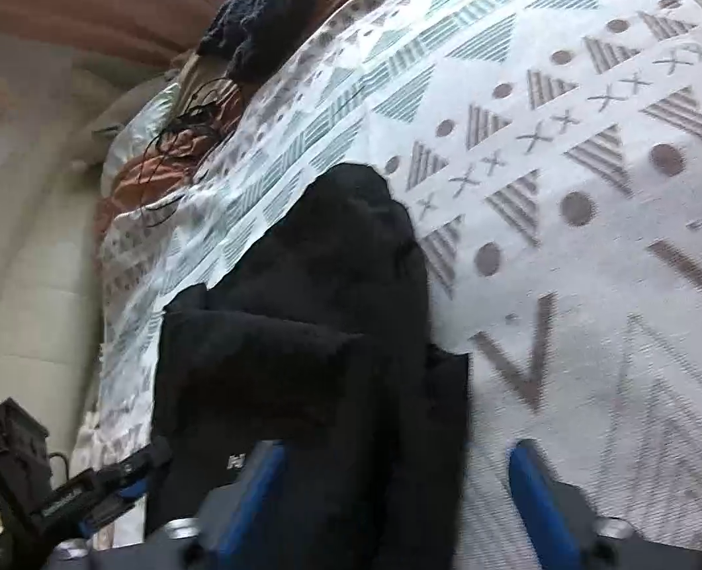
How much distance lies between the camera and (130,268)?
864 millimetres

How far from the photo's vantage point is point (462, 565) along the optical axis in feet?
0.391

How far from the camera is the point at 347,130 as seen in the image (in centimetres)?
35.9

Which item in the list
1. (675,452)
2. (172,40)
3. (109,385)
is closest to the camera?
(675,452)

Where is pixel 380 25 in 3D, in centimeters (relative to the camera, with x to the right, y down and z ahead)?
(2.8, -34.0, 45.2)

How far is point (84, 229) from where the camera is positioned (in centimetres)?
112.3

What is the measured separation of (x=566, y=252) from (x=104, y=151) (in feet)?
4.698

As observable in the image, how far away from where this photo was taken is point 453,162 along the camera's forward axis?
22.4 centimetres

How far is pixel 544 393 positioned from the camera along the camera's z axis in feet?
0.422

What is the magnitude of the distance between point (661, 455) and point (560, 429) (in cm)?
3.7

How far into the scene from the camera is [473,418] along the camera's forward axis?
14.5 centimetres

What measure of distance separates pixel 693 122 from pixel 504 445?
16.0cm

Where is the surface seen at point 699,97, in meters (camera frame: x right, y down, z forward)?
(0.150, -0.094, 0.119)

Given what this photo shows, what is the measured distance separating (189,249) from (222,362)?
463 millimetres

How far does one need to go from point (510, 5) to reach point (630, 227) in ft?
0.860

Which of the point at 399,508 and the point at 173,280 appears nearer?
the point at 399,508

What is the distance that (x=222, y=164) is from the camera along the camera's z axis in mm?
664

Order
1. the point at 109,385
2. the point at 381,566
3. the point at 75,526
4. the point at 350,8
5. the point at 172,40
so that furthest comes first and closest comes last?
the point at 172,40 > the point at 109,385 > the point at 350,8 > the point at 75,526 > the point at 381,566

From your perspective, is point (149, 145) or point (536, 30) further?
point (149, 145)

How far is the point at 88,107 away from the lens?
4.458 ft

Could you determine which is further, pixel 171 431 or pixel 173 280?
pixel 173 280

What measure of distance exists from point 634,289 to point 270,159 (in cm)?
45.8

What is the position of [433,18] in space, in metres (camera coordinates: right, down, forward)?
(0.076, -0.284, 0.356)
